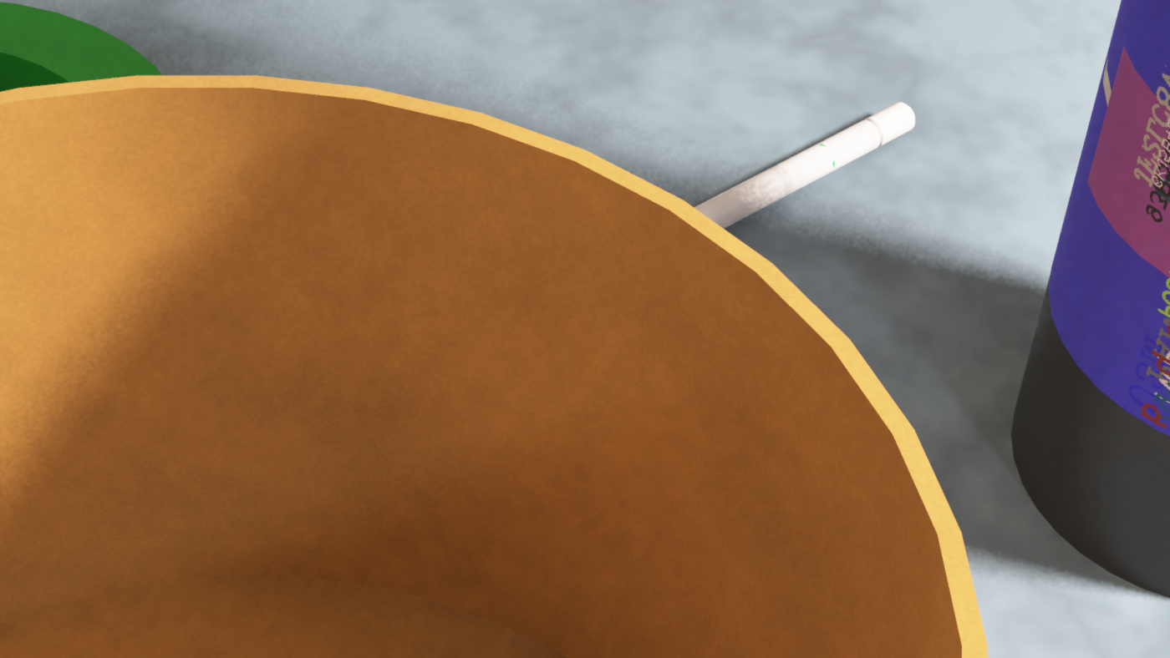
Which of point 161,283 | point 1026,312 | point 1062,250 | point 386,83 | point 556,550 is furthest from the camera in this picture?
point 386,83

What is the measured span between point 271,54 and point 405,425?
0.583 feet

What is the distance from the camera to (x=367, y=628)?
38.2cm

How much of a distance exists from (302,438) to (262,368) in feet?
0.057

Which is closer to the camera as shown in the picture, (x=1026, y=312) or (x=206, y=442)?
(x=206, y=442)

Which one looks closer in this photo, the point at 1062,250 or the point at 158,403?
the point at 158,403

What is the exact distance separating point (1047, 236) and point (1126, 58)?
124 mm

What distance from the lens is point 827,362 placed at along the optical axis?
282 millimetres

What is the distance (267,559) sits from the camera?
38.7cm

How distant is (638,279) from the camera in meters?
0.311

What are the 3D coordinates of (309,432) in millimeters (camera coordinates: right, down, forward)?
(-47, 18, 363)

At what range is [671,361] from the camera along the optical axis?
12.40 inches

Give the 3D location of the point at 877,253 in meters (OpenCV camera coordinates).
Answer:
(0.065, -0.017, 0.466)

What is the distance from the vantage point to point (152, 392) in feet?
1.166

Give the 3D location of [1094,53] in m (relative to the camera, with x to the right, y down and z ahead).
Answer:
(0.126, -0.068, 0.522)

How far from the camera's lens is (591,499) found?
13.70 inches

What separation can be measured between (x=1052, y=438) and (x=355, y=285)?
0.143m

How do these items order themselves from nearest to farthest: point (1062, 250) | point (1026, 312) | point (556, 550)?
point (556, 550) → point (1062, 250) → point (1026, 312)

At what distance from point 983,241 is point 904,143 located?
37mm

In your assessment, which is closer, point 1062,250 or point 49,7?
point 1062,250

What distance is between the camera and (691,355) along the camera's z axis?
1.018 ft

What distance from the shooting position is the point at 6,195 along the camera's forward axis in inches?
12.61

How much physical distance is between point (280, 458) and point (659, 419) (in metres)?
0.079
